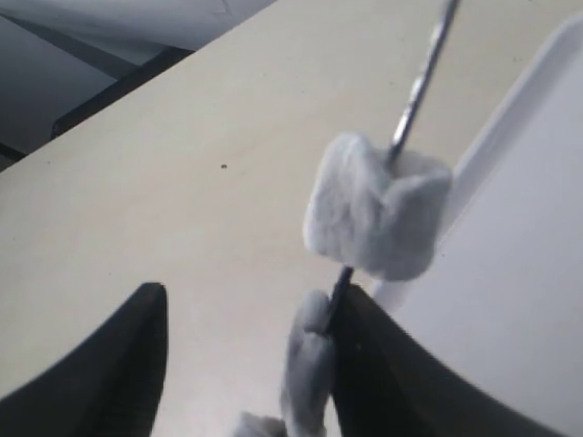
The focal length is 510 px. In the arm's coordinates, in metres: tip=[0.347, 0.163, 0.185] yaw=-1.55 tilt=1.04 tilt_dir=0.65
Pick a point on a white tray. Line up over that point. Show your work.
White tray: at (498, 308)
Spot straight below the gripper: (536, 372)
Offset right in the image ~ -0.013 m
Offset up in the image ~ 0.032 m
Image right, in the arm's axes = (cos(yaw), sin(yaw)) = (cos(-1.55), sin(-1.55)) = (0.021, -1.000)
Image up, in the arm's axes = (-sin(yaw), cos(yaw)) = (1.000, 0.021)
Move = offset right * image right + offset up * image up = -0.013 * (0.021, -1.000) + 0.032 * (1.000, 0.021) = (0.032, 0.014) m
New position = tip + move = (0.347, 0.163) + (0.032, 0.014) = (0.379, 0.177) m
Length of the move = sqrt(0.032**2 + 0.014**2) = 0.035 m
Lined up already (within 0.02 m)? 0.035 >= 0.02, so no
